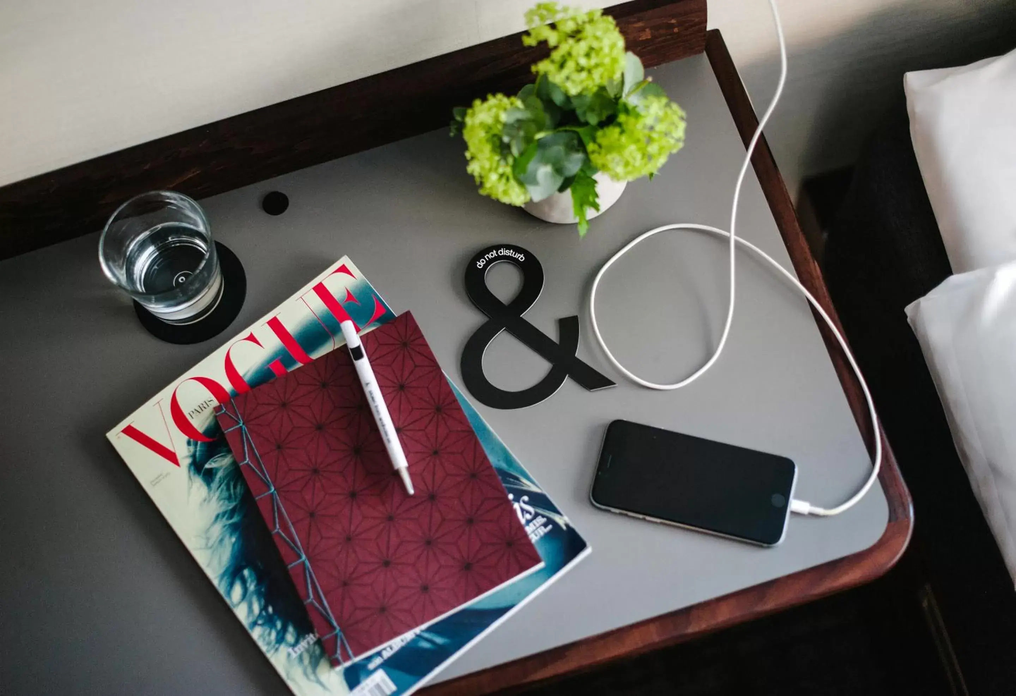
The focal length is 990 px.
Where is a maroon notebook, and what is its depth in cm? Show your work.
Pixel: (365, 499)
Edge pixels: (304, 368), (444, 612)
Size in the image = sqrt((444 - 304)^2 + (612 - 368)^2) = 281 px
True size: about 19.6 cm
Depth = focal length * true size / size in the image = 990 * 19.6 / 281 = 69.1 cm
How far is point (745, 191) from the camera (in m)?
0.760
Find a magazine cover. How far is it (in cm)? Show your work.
Pixel: (216, 477)
Edge pixels: (259, 319), (290, 688)
Size in the image = sqrt((290 - 259)^2 + (688 - 319)^2) = 370 px
True size: about 27.0 cm
Depth = focal length * true size / size in the image = 990 * 27.0 / 370 = 72.2 cm
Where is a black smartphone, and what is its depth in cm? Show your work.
Pixel: (693, 484)
Edge pixels: (599, 461), (788, 504)
Size in the image = sqrt((788 - 599)^2 + (504 - 461)^2) = 194 px
True size: about 13.4 cm
Depth = focal length * true size / size in the image = 990 * 13.4 / 194 = 68.4 cm
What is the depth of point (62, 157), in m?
0.746
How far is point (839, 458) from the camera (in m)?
0.689
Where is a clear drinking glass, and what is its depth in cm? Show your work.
Pixel: (163, 256)
Edge pixels: (126, 202), (204, 316)
Size in the image = sqrt((204 - 126)^2 + (316 - 202)^2) = 138 px
True size: about 10.5 cm
Depth = focal length * true size / size in the image = 990 * 10.5 / 138 = 75.3 cm
